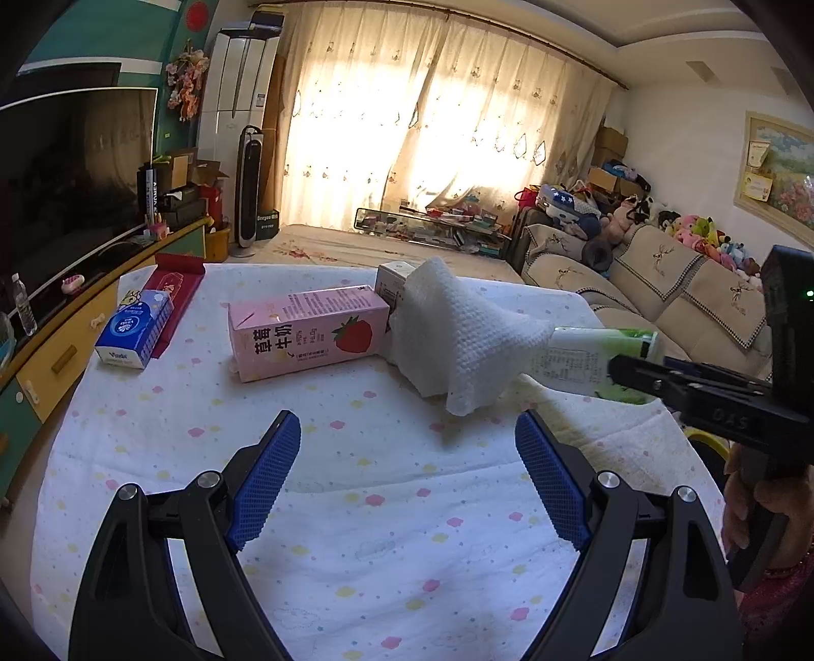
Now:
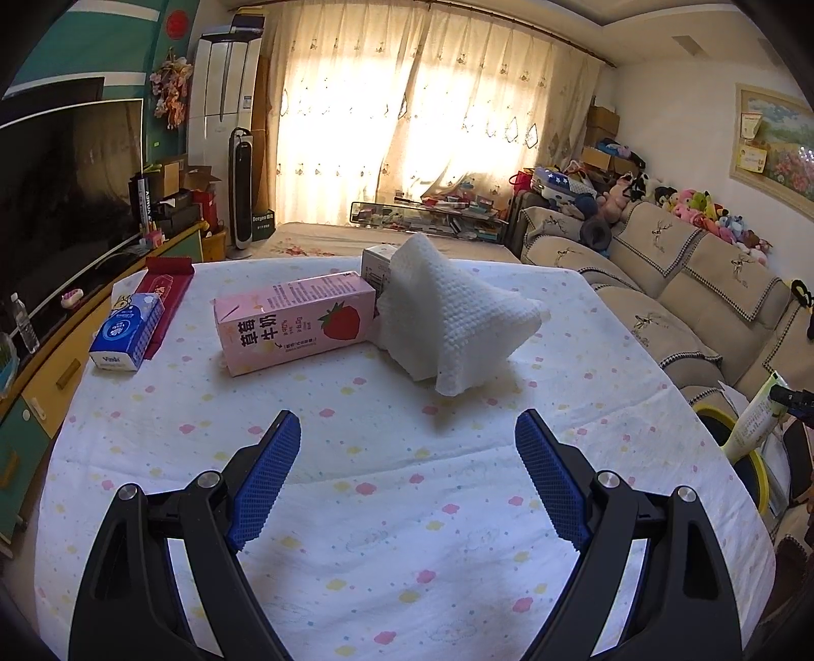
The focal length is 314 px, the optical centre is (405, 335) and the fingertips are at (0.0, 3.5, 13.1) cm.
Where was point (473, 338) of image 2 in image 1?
[484, 362]
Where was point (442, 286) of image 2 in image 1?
[457, 310]
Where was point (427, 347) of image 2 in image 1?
[437, 366]
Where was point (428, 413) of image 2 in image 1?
[435, 429]
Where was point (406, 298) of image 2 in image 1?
[419, 317]
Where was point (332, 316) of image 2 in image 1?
[346, 329]
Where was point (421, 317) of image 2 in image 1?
[433, 337]
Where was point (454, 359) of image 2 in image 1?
[465, 381]
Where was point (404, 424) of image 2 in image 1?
[412, 439]
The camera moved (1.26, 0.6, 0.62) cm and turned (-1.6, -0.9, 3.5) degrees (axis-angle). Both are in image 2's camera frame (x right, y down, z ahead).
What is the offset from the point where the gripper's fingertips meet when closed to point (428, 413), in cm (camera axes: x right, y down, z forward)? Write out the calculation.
Match in image 1: (435, 429)
Lens distortion: small
With the camera's turn undone = (435, 429) rotated by (1.6, 0.9, -3.5) degrees = (445, 418)
Disparity in x = 445 − 428 = 17 px
Pixels from centre = 445 − 405 = 40 px
Depth = (focal length × move right − pixels from centre × move ahead) ÷ disparity = (314 × 1.26 − 40 × 0.62) ÷ 17 = (395.64 − 24.8) ÷ 17 = 370.84 ÷ 17 = 21.8 cm
Right of the camera = (x − centre x) × depth ÷ focal length = (428 − 405) × 21.8 ÷ 314 = 1.6 cm
Down from the camera = (y − centre y) × depth ÷ focal length = (413 − 335) × 21.8 ÷ 314 = 5.4 cm
From the fingertips = (right, down, depth) − fingertips = (1.6, 5.4, 21.8) − (0.0, 3.5, 13.1) = (1.6, 1.9, 8.7) cm
Between the fingers? no
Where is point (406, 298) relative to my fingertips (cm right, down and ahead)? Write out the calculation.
Match in image 1: (419, 317)
Lens distortion: small
With the camera's turn undone = (419, 317) rotated by (1.6, 0.9, -3.5) degrees = (423, 307)
Disparity in x = 423 − 406 = 17 px
Pixels from centre = 423 − 405 = 18 px
Depth = (focal length × move right − pixels from centre × move ahead) ÷ disparity = (314 × 1.26 − 18 × 0.62) ÷ 17 = (395.64 − 11.16) ÷ 17 = 384.48 ÷ 17 = 22.6 cm
Right of the camera = (x − centre x) × depth ÷ focal length = (406 − 405) × 22.6 ÷ 314 = 0.1 cm
Down from the camera = (y − centre y) × depth ÷ focal length = (298 − 335) × 22.6 ÷ 314 = -2.7 cm
From the fingertips = (right, down, depth) − fingertips = (0.1, -2.7, 22.6) − (0.0, 3.5, 13.1) = (0.1, -6.2, 9.5) cm
Between the fingers? no
